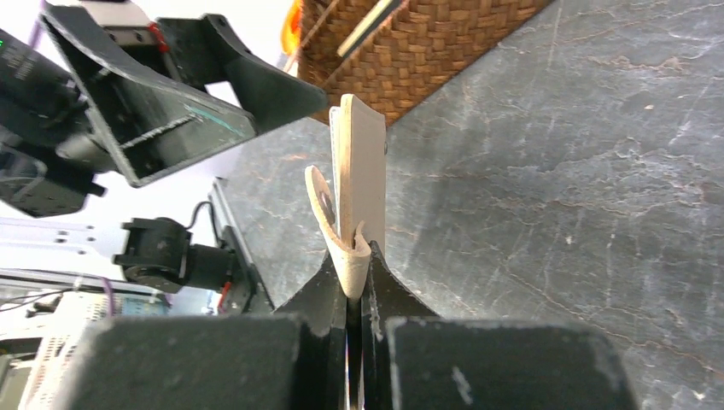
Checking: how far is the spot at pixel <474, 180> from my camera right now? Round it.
The distance between the lens and the spot at pixel <474, 180> is 0.25 meters.
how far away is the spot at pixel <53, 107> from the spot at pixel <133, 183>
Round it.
A string stretched from the spot at pixel <133, 183> to the spot at pixel <53, 107> would measure 0.11 meters.
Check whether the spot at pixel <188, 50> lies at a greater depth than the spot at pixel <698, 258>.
yes
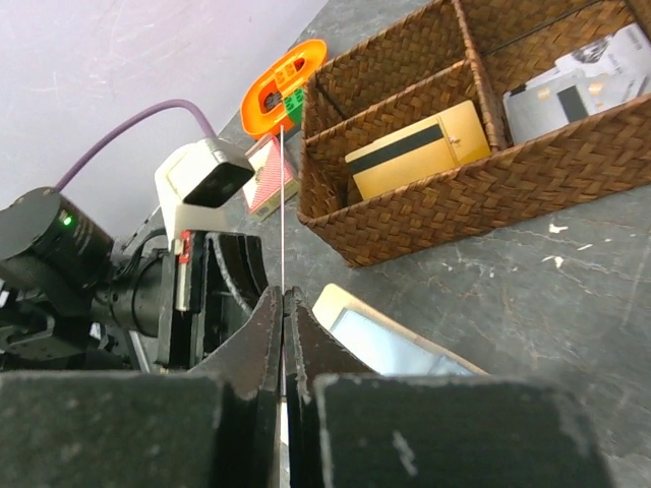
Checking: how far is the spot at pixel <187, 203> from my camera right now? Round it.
The distance between the lens and the spot at pixel <187, 203> is 0.27 meters.
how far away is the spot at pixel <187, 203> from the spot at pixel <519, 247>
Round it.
A string stretched from the spot at pixel <519, 247> to the spot at pixel <187, 203> would measure 0.23 meters.
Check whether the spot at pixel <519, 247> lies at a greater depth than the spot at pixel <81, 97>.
no
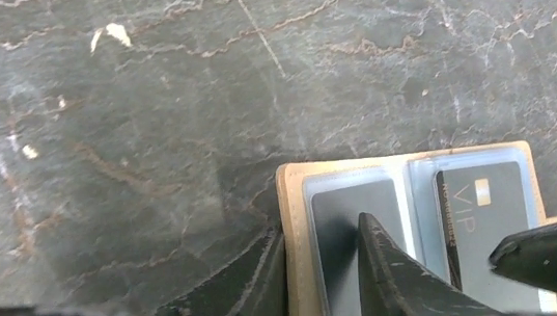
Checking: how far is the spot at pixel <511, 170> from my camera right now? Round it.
The distance between the lens and the spot at pixel <511, 170> is 0.20 meters.
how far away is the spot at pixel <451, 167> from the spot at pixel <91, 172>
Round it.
A string stretched from the spot at pixel <91, 172> to the spot at pixel <451, 167> would measure 0.14 meters.
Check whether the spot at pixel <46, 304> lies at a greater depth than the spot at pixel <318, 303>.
no
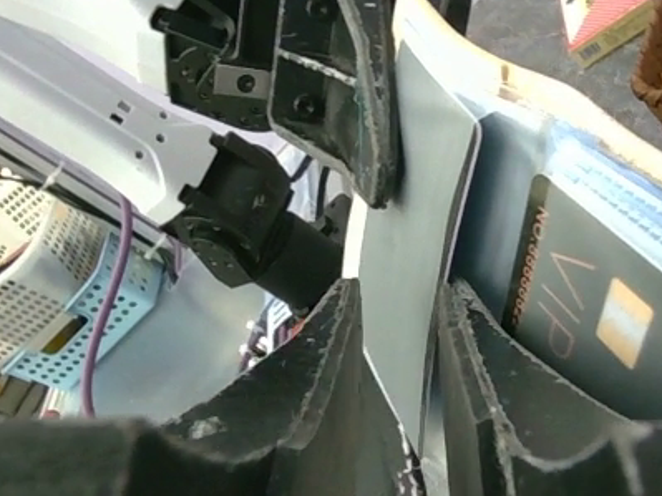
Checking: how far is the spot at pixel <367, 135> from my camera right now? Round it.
The distance between the lens and the spot at pixel <367, 135> is 0.17 meters.
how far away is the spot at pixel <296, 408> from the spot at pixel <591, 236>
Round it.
A string stretched from the spot at pixel <591, 236> to the spot at pixel <296, 408> would measure 0.05 meters.
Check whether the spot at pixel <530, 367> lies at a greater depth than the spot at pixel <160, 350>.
no
